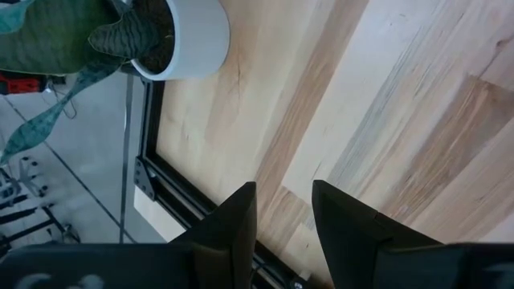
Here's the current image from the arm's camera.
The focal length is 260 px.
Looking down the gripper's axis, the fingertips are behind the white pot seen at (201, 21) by nineteen centimetres.
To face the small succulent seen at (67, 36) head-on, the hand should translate fourteen centimetres left and seven centimetres up.
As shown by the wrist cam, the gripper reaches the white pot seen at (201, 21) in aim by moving up.
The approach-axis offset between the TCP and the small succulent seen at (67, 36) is nine centimetres.
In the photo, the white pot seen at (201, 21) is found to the left of the gripper.
